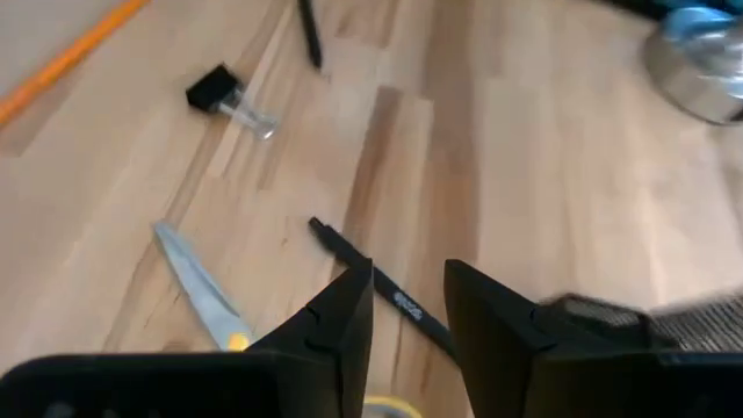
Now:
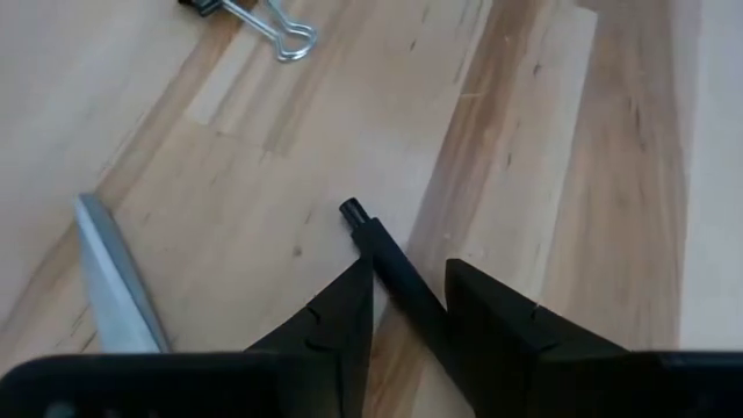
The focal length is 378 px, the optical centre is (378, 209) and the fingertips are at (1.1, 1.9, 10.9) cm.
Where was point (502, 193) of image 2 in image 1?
[388, 201]
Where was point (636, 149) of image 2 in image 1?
[457, 172]
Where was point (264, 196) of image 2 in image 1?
[261, 216]
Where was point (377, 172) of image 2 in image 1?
[321, 198]
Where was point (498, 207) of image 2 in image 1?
[386, 208]
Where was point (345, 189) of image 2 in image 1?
[305, 209]
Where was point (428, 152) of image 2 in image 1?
[348, 183]
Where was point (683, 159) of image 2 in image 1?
[478, 174]
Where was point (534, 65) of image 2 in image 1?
[400, 131]
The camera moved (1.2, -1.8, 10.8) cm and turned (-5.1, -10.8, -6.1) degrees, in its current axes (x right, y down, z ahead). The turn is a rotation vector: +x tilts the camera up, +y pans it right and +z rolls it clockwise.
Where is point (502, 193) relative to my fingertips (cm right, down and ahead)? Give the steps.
In image 1: (388, 201)
Lens distortion: small
Without the rotation = (388, 201) rotated by (5.1, 10.8, 6.1) degrees = (463, 172)
Parallax in x = 463 − 502 = -39 px
Pixels from centre = 463 − 378 = 85 px
Depth = (focal length × move right − pixels from centre × move ahead) / parallax = (378 × 1.2 − 85 × 10.8) / (-39) = (453.6 − 918) / (-39) = -464.4 / (-39) = 11.9 cm
Right of the camera = (x − centre x) × depth / focal length = (502 − 378) × 11.9 / 378 = 3.9 cm
Down from the camera = (y − centre y) × depth / focal length = (193 − 209) × 11.9 / 378 = -0.5 cm
From the fingertips = (right, down, depth) − fingertips = (3.9, -0.5, 11.9) − (1.1, 1.9, 10.9) = (2.8, -2.4, 1.0) cm
Would closing now pinch that exact spot? no
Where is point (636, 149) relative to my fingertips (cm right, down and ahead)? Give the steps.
In image 1: (457, 172)
Lens distortion: small
Without the rotation = (457, 172) rotated by (5.1, 10.8, 6.1) degrees = (543, 148)
Parallax in x = 543 − 636 = -93 px
Pixels from centre = 543 − 378 = 165 px
Depth = (focal length × move right − pixels from centre × move ahead) / parallax = (378 × 1.2 − 165 × 10.8) / (-93) = (453.6 − 1782) / (-93) = -1328.4 / (-93) = 14.3 cm
Right of the camera = (x − centre x) × depth / focal length = (636 − 378) × 14.3 / 378 = 9.8 cm
Down from the camera = (y − centre y) × depth / focal length = (149 − 209) × 14.3 / 378 = -2.3 cm
From the fingertips = (right, down, depth) − fingertips = (9.8, -2.3, 14.3) − (1.1, 1.9, 10.9) = (8.7, -4.2, 3.4) cm
Would closing now pinch that exact spot? no
